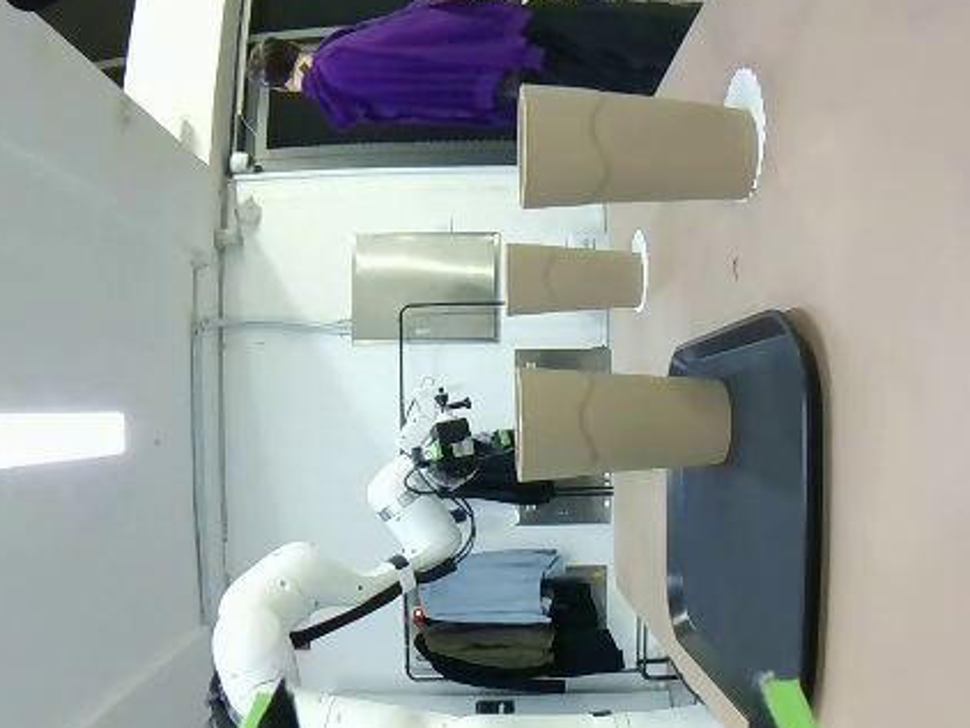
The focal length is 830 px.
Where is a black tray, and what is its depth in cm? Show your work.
Location: (741, 515)
Edge pixels: (744, 322), (744, 708)
Span in the image = 708 - 322 = 386 px
Real span: about 25.8 cm
Distance from the camera = focal length * real span / span in the image = 830 * 25.8 / 386 = 55.5 cm
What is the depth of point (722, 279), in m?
0.62
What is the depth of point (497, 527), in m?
4.29
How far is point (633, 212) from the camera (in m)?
0.98
